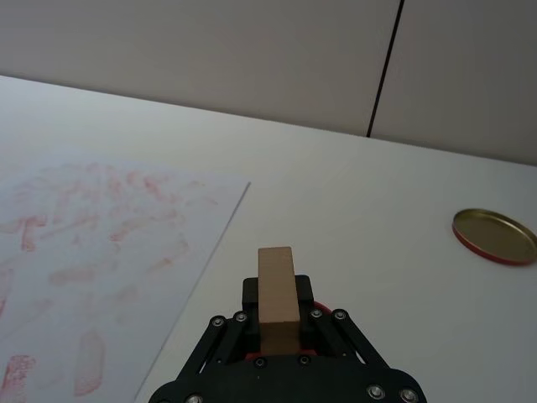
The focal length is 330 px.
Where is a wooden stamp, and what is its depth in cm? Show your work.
Location: (276, 278)
Edges: (258, 301), (297, 299)
Span in the image = √((297 - 258)² + (301 - 299)²) = 39 px
Physical span ≈ 1.8 cm
Depth = focal length · physical span / span in the image = 330 · 1.8 / 39 = 15.2 cm
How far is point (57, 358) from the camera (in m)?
0.18
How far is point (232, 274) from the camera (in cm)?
23.3
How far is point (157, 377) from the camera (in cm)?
17.4
